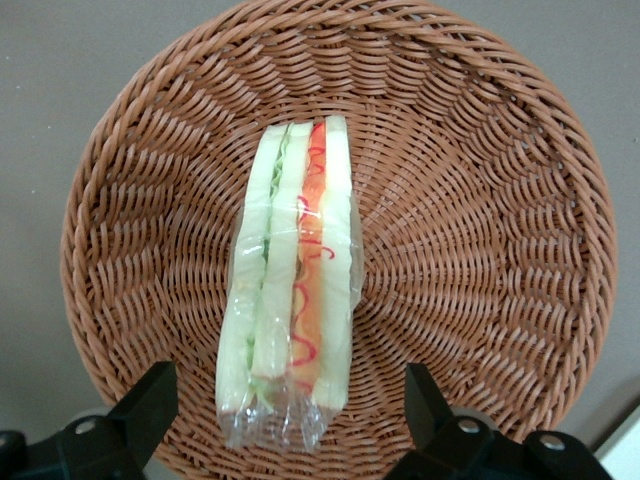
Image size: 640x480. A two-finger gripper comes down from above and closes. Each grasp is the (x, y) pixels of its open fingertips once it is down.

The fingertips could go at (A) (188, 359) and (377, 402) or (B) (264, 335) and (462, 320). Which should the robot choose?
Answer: A

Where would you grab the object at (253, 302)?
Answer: [[193, 306], [393, 304]]

